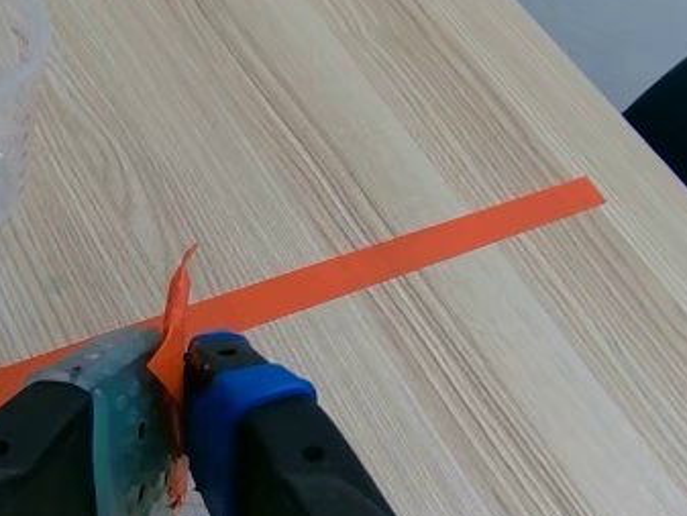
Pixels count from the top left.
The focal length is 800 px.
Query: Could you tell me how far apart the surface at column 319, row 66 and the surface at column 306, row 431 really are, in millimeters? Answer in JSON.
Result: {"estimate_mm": 393}
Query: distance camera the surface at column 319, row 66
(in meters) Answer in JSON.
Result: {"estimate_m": 0.466}
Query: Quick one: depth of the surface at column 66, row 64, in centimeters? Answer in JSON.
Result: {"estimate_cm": 40.7}
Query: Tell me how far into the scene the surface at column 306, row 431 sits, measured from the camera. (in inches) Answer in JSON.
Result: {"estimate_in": 3.7}
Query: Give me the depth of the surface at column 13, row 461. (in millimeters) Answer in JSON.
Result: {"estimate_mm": 81}
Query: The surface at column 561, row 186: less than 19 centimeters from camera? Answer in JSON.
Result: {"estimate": false}
